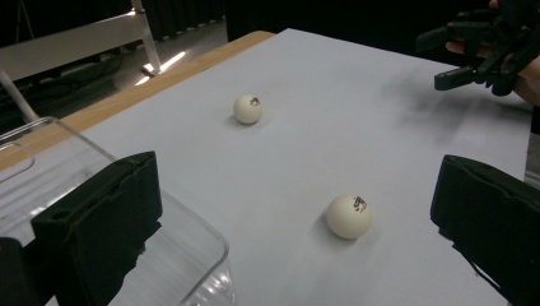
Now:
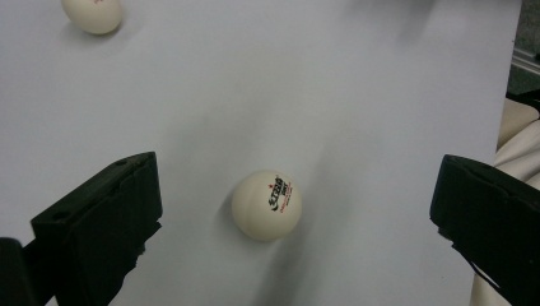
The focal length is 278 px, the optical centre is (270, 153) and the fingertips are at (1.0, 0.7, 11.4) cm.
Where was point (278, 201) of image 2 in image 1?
[359, 206]
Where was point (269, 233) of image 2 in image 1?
[352, 228]
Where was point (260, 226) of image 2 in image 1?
[347, 221]
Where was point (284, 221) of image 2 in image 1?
[362, 220]
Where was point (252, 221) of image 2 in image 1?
[342, 220]
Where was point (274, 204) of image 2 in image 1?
[357, 207]
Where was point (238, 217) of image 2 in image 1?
[331, 219]
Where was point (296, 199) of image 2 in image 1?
[369, 210]
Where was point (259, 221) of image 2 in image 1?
[346, 219]
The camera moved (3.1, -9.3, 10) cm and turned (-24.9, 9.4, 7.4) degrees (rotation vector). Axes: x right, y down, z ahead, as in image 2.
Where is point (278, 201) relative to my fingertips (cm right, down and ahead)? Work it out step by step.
Same point in image 1: (359, 206)
Lens distortion: small
Corrected for the turn = (359, 206) rotated by (24.9, -9.4, -7.4) degrees = (310, 75)
Disparity in y = 75 - 201 = -126 px
Pixels from centre = 75 - 153 = -78 px
Depth = (focal length * move down - pixels from centre * move ahead) / disparity = (278 * (-9.3) - (-78) * 10) / (-126) = (-2585.4 - (-780)) / (-126) = -1805.4 / (-126) = 14.3 cm
Right of the camera = (x - centre x) * depth / focal length = (278 - 270) * 14.3 / 278 = 0.4 cm
Down from the camera = (y - centre y) * depth / focal length = (201 - 153) * 14.3 / 278 = 2.5 cm
From the fingertips = (right, down, depth) - fingertips = (0.4, 2.5, 14.3) - (1.0, 0.7, 11.4) = (-0.6, 1.8, 2.9) cm
Would the fingertips close on that exact spot? no
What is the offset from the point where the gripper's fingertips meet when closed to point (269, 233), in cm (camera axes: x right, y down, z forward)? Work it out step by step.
Same point in image 1: (352, 228)
Lens distortion: small
Corrected for the turn = (352, 228) rotated by (24.9, -9.4, -7.4) degrees = (304, 97)
Disparity in y = 97 - 233 = -136 px
Pixels from centre = 97 - 153 = -56 px
Depth = (focal length * move down - pixels from centre * move ahead) / disparity = (278 * (-9.3) - (-56) * 10) / (-136) = (-2585.4 - (-560)) / (-136) = -2025.4 / (-136) = 14.9 cm
Right of the camera = (x - centre x) * depth / focal length = (269 - 270) * 14.9 / 278 = -0.1 cm
Down from the camera = (y - centre y) * depth / focal length = (233 - 153) * 14.9 / 278 = 4.3 cm
From the fingertips = (right, down, depth) - fingertips = (-0.1, 4.3, 14.9) - (1.0, 0.7, 11.4) = (-1.1, 3.6, 3.5) cm
Would the fingertips close on that exact spot? no
